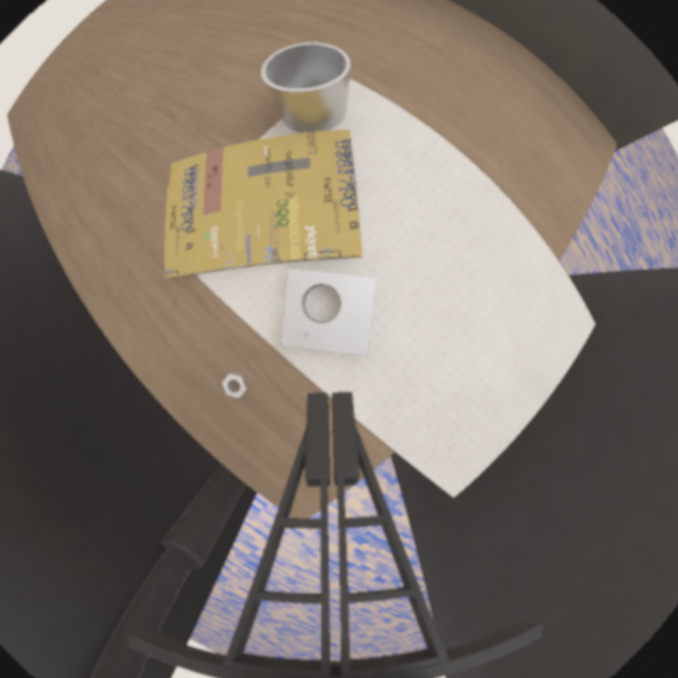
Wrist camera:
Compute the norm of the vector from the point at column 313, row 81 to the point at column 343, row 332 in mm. 323 mm
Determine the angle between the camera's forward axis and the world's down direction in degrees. 7°
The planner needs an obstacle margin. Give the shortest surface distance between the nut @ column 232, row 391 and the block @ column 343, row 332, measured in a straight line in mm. 62 mm
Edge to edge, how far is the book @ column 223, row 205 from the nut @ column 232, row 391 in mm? 118 mm
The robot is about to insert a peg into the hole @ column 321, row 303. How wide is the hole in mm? 39 mm
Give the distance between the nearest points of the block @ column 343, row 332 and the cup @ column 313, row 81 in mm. 175 mm
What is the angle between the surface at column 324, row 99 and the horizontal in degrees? 89°
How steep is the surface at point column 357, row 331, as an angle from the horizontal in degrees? 0°
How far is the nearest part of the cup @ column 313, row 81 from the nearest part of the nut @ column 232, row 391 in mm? 299 mm
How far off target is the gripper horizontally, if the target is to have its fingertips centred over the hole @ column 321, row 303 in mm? 43 mm
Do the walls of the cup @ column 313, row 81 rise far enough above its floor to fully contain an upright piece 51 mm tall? yes
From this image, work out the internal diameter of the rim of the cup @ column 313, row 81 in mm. 83 mm
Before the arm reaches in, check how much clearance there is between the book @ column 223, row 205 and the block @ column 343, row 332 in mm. 10 mm
